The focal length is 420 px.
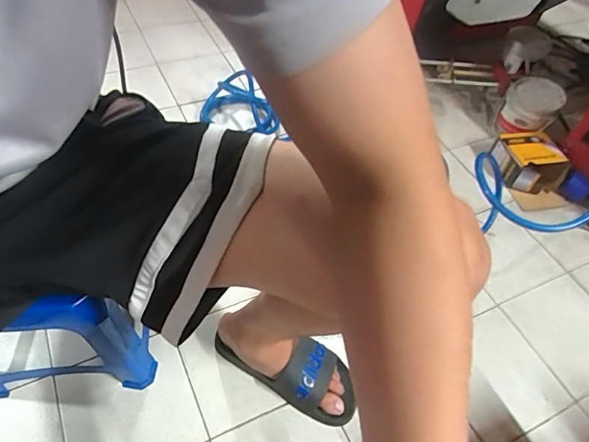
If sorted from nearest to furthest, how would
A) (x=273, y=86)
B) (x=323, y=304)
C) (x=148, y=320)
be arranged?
(x=273, y=86), (x=323, y=304), (x=148, y=320)

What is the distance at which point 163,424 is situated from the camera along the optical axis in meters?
0.644

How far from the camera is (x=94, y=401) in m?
0.651

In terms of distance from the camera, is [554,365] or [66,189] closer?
[66,189]

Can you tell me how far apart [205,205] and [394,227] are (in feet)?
0.579

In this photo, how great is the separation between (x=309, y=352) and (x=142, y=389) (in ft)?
0.925

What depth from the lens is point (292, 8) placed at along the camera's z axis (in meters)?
0.183

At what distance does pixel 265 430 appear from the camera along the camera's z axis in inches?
25.69

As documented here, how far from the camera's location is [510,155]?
1.015 m

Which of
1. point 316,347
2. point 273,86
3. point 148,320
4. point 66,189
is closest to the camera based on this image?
point 273,86

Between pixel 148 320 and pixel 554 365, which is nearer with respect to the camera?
pixel 148 320

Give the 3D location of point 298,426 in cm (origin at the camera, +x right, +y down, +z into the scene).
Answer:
(0.4, 32.8, 66.0)

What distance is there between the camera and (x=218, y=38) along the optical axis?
4.145 feet

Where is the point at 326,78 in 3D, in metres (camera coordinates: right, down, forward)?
(0.015, -0.067, 0.201)

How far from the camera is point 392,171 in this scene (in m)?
0.227

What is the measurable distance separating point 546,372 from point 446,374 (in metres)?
0.662

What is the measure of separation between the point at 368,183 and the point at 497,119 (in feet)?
3.352

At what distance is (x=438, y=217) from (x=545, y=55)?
1349 millimetres

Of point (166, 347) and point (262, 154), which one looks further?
point (166, 347)

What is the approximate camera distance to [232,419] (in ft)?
2.156

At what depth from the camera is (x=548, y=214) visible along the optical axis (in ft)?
3.296

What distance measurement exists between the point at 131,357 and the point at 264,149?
1.438 feet

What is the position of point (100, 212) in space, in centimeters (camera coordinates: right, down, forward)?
(-18.0, -0.7, 38.0)
